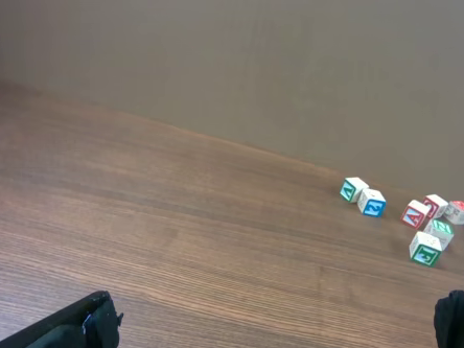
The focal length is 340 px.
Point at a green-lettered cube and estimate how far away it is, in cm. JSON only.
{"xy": [425, 245], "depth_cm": 43.9}
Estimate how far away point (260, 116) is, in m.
0.60
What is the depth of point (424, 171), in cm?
63.8
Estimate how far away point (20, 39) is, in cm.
54.9
